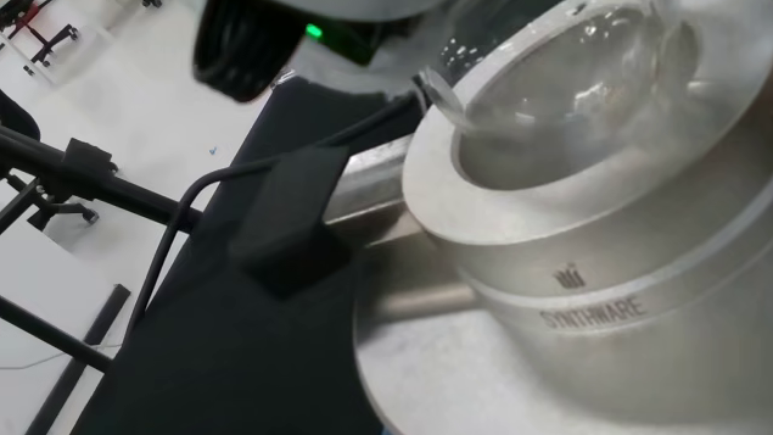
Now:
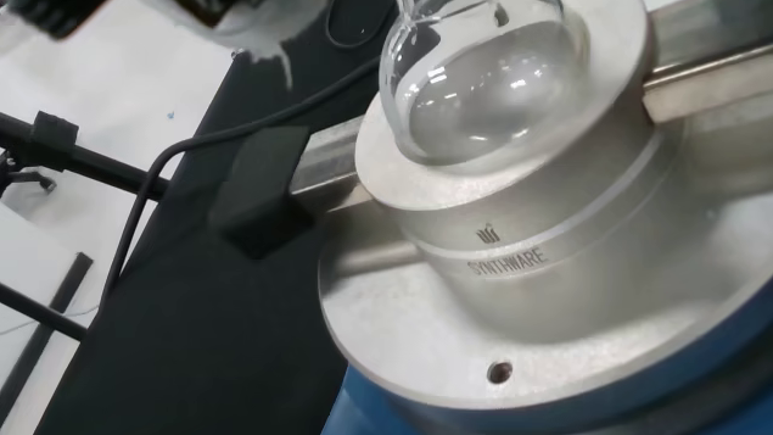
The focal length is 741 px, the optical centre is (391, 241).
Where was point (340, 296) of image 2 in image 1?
[378, 346]
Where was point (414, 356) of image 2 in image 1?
[470, 428]
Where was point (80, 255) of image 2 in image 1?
[119, 286]
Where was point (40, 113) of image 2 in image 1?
[73, 141]
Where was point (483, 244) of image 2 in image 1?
[563, 289]
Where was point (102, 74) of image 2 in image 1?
[148, 111]
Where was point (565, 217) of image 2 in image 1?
[673, 257]
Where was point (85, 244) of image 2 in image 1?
[123, 276]
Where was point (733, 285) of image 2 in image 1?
out of view
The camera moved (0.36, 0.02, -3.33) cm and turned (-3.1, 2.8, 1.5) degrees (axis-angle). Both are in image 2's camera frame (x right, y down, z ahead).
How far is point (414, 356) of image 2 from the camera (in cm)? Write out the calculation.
In image 1: (470, 428)
Lens distortion: small
Without the rotation = (470, 428) rotated by (3.1, -2.8, -1.5) degrees = (437, 384)
Parallax in y = 384 - 356 = 28 px
Pixels from centre = 384 - 241 = 143 px
Depth = (focal length * move down - pixels from centre * move ahead) / parallax = (741 * 0.02 - 143 * (-3.33)) / 28 = (14.82 - (-476.19)) / 28 = 491.01 / 28 = 17.5 cm
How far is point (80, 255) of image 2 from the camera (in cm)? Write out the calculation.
In image 1: (119, 286)
Lens distortion: small
Without the rotation = (119, 286) rotated by (3.1, -2.8, -1.5) degrees = (79, 254)
Parallax in x = 79 - 80 = -1 px, too small to triangulate
Estimated depth: about 271.1 cm
